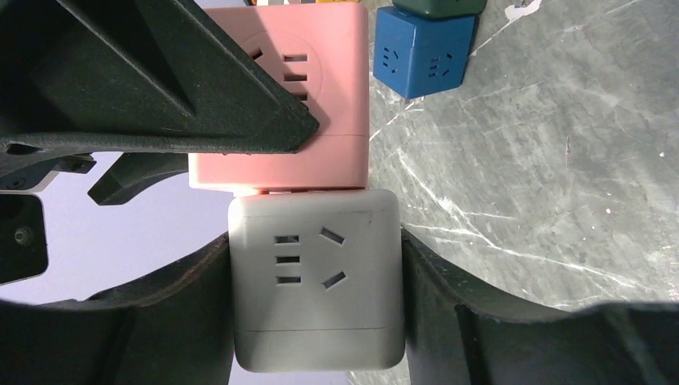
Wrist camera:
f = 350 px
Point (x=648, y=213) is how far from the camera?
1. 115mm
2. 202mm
2
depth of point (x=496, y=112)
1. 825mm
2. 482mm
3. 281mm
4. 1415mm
3
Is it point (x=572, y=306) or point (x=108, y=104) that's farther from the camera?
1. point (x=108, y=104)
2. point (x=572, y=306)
2
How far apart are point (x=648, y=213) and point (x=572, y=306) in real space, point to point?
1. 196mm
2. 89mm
2
